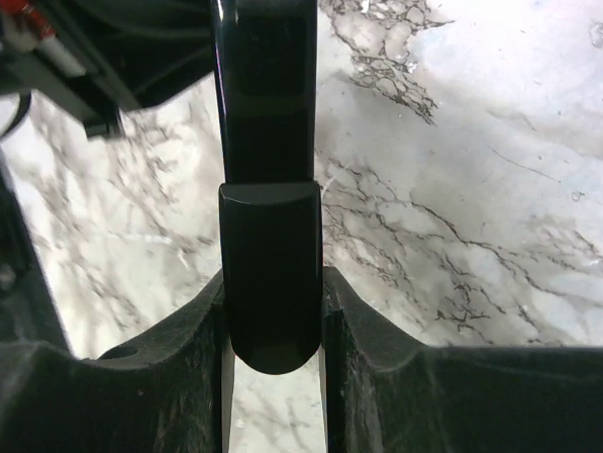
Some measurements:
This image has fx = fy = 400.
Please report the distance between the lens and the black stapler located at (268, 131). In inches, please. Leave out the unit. 4.0
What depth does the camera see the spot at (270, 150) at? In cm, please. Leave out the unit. 10.2
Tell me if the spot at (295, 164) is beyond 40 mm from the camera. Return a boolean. True
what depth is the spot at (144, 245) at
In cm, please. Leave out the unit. 34.1
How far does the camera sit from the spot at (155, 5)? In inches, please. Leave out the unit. 5.8
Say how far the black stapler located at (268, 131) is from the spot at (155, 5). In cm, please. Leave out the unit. 8.9
